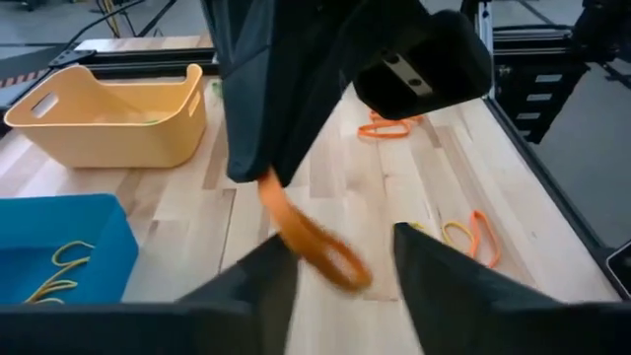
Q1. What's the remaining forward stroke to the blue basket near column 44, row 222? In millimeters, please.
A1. 176

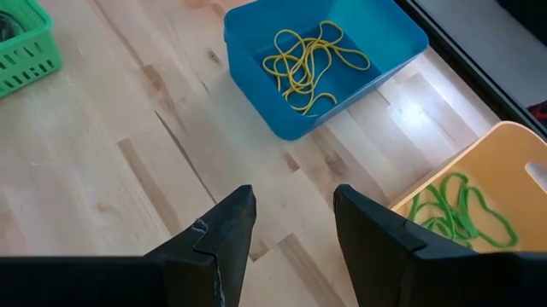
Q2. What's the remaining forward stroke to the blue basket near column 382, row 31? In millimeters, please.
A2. 251

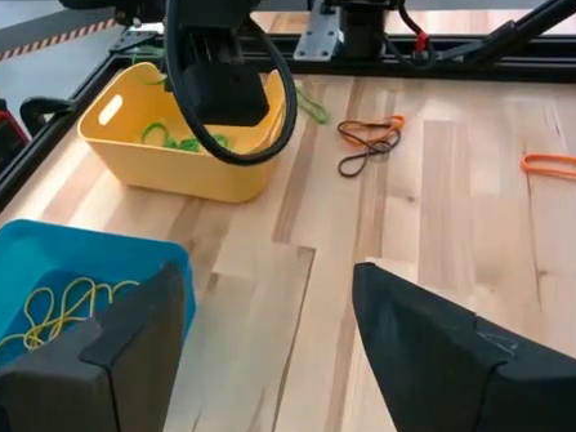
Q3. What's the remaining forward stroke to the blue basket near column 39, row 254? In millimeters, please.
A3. 257

